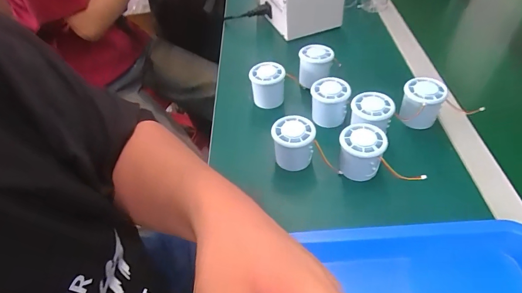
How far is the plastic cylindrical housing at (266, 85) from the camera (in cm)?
56.1
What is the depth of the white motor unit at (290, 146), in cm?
46.2
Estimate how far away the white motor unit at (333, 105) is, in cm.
51.7
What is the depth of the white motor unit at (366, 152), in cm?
44.5
